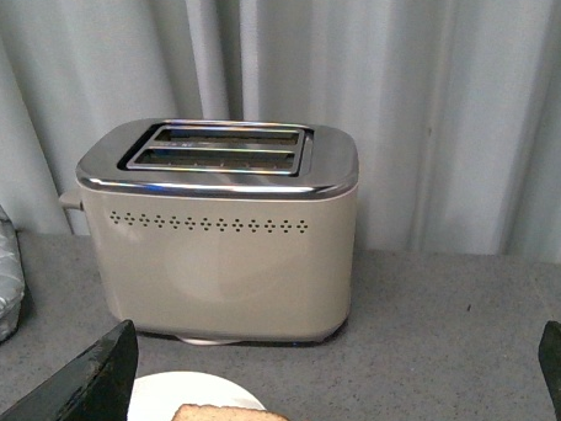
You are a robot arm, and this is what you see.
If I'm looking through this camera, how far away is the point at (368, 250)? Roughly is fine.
Close to 0.63 meters.
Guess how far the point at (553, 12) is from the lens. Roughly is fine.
It's roughly 0.48 meters from the lens.
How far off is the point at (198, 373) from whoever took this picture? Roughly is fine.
That's 0.43 meters.
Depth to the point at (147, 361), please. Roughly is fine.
0.48 meters or so.
